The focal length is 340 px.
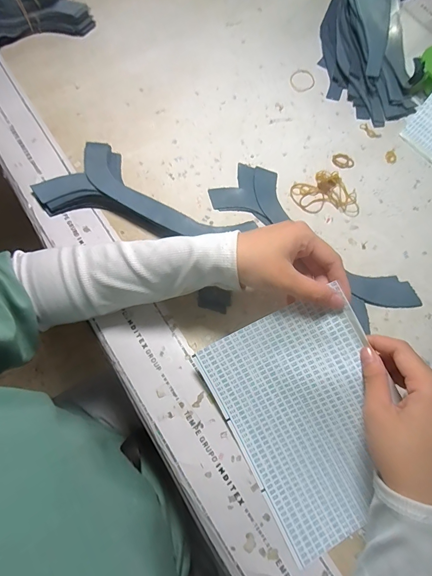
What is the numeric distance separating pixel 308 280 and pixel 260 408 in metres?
0.13

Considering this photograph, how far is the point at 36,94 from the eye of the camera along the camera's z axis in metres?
0.47

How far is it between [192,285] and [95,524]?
7.10 inches

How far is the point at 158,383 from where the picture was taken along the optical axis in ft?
1.11

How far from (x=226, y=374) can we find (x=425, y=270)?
261mm

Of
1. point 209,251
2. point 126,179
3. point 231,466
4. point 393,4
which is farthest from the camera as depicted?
point 393,4

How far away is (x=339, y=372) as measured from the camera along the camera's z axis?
29.4 centimetres

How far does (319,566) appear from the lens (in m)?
0.28

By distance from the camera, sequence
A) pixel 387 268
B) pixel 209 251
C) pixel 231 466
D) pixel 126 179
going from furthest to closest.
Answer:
pixel 126 179 → pixel 387 268 → pixel 231 466 → pixel 209 251

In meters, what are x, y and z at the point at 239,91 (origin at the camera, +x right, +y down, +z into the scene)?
(0.034, -0.276, 0.476)

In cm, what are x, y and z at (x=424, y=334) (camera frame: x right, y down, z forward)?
(22.7, 5.1, 35.6)

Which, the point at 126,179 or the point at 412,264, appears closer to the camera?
the point at 412,264

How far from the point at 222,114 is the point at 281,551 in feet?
1.62

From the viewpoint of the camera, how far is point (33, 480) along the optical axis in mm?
200

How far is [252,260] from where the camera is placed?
27.3 centimetres

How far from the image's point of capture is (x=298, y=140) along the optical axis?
44.6 centimetres

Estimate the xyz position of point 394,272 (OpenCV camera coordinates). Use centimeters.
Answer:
(20.6, -1.7, 38.0)

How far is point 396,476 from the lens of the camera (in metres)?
0.22

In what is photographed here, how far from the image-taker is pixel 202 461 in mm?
316

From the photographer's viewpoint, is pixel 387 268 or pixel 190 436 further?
pixel 387 268

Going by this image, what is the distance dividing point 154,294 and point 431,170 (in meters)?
0.39

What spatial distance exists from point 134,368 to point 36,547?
0.17m

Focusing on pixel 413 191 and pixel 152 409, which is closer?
pixel 152 409
